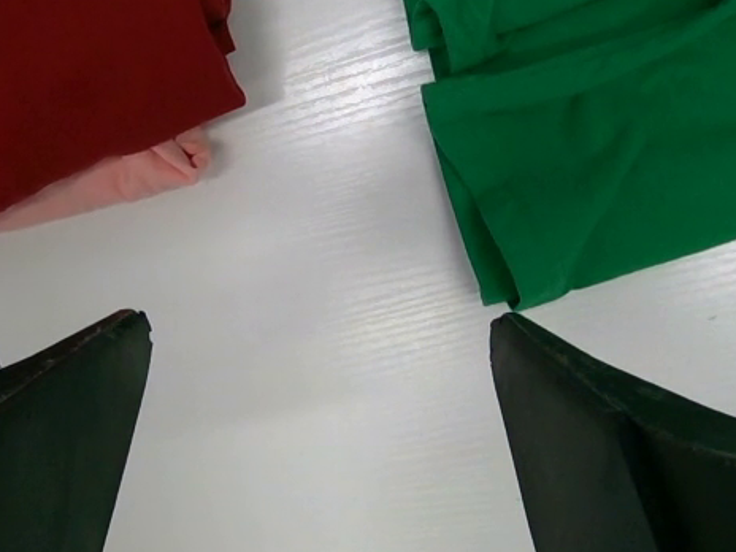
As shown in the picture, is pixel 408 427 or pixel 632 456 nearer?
pixel 632 456

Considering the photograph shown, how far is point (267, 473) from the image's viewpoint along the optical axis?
13.16 inches

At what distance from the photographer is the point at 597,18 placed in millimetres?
241

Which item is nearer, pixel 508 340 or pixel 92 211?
pixel 508 340

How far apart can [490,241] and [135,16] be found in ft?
0.531

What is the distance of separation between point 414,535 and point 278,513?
0.244ft

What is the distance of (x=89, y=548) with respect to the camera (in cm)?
11.4

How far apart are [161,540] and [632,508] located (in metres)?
0.344

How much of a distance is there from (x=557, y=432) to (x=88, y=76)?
0.684 ft

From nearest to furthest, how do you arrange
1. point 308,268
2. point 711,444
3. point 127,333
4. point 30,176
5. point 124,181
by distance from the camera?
point 711,444 → point 127,333 → point 30,176 → point 124,181 → point 308,268

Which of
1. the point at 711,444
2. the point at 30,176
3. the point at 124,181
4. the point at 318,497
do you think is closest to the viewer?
the point at 711,444

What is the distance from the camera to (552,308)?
0.283 metres

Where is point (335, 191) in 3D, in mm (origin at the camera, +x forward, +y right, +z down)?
(282, -15, -39)

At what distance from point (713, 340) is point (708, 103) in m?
0.102

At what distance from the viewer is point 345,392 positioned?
312 mm

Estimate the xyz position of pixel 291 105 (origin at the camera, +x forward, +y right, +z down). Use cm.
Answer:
(27.4, -3.4, -7.6)

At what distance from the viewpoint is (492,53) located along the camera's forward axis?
0.792ft

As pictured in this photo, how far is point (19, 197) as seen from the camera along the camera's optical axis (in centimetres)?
25.4

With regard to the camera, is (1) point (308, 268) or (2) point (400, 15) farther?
(1) point (308, 268)

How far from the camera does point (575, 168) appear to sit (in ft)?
0.800

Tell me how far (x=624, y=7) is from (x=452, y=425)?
0.199 m

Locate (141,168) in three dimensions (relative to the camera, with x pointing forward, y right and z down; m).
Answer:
(0.266, -0.099, -0.047)

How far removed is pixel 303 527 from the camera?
0.341 meters
